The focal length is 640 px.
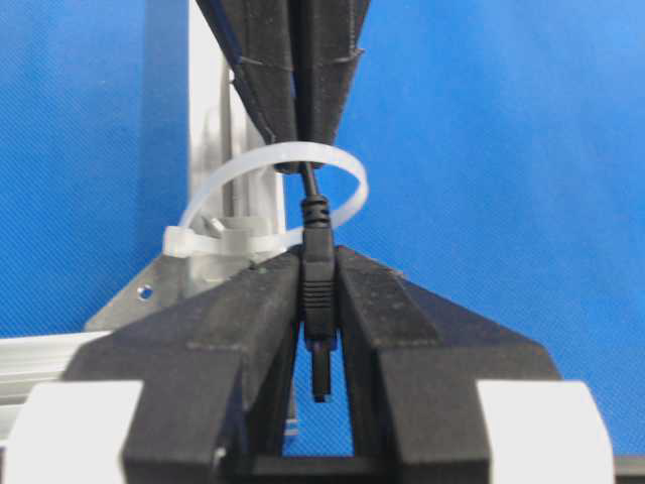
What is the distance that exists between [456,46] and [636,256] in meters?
0.107

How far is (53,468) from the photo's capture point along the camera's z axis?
0.061m

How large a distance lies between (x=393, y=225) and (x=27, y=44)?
16.2 centimetres

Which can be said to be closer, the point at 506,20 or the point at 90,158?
the point at 90,158

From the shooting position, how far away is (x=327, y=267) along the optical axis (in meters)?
0.143

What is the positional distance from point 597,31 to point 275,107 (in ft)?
0.612

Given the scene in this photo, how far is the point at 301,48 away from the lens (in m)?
0.143

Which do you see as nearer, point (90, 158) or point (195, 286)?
point (195, 286)

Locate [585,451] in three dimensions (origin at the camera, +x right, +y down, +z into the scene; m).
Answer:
(0.026, 0.020, 0.061)

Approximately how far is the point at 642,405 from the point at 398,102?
13.5 cm

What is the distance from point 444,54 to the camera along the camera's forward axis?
0.847 feet

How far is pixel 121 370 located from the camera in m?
0.071

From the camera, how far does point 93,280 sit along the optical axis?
211 millimetres

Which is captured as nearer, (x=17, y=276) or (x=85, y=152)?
(x=17, y=276)

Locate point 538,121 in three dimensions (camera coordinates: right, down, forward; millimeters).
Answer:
(87, -44, 245)

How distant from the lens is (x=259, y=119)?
0.479ft

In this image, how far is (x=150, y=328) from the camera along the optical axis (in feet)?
0.274

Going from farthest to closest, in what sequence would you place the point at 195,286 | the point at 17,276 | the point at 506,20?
the point at 506,20, the point at 17,276, the point at 195,286

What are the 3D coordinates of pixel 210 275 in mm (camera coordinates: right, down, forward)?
(-28, 11, 181)

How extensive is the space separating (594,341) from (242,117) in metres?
0.136

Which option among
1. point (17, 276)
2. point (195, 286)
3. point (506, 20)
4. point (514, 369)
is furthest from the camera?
point (506, 20)

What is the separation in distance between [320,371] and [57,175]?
13.3 centimetres

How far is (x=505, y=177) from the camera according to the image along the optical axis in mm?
233
